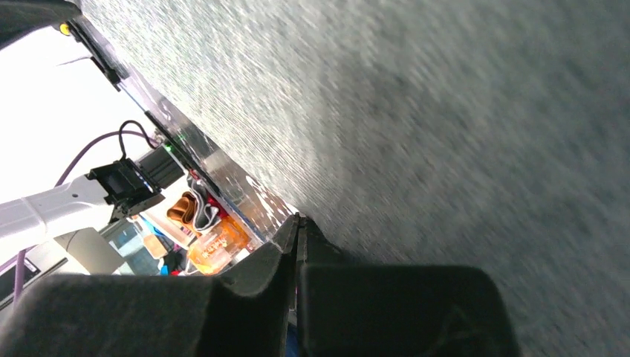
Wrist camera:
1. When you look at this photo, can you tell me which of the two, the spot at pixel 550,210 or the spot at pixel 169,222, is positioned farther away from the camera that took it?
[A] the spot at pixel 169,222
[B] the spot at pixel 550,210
[A]
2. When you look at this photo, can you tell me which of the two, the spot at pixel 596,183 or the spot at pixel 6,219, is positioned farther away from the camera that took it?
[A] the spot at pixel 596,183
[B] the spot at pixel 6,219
[B]
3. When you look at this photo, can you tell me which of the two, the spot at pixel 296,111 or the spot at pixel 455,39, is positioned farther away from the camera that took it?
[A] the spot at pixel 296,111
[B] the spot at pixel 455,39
[A]
